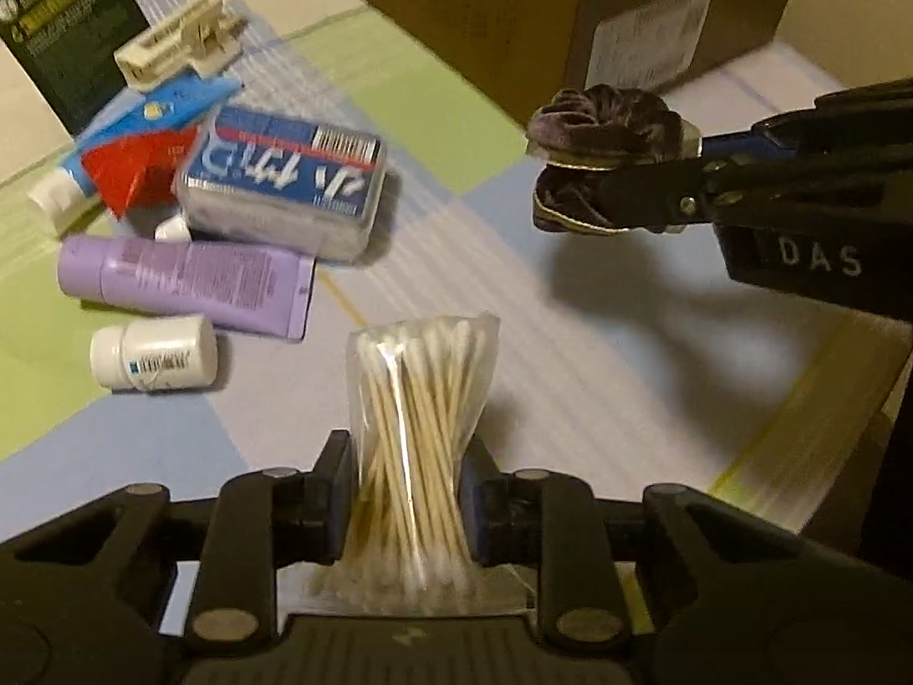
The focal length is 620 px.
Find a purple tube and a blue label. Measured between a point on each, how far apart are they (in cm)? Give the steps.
Purple tube: at (256, 288), depth ≈ 25.2 cm
Blue label: at (293, 161), depth ≈ 25.5 cm
Offset in the image plane ≈ 5.6 cm
Depth offset = 25.5 - 25.2 = 0.3 cm
Straight-line distance = √(offset in the image plane² + depth offset²) = √(5.6² + 0.3²) = 5.6 cm
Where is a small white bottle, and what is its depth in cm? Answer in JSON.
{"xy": [159, 353], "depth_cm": 21.7}
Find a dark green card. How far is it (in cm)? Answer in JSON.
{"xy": [61, 9], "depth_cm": 29.3}
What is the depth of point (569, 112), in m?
0.188
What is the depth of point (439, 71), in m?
0.348
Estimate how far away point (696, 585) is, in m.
0.065
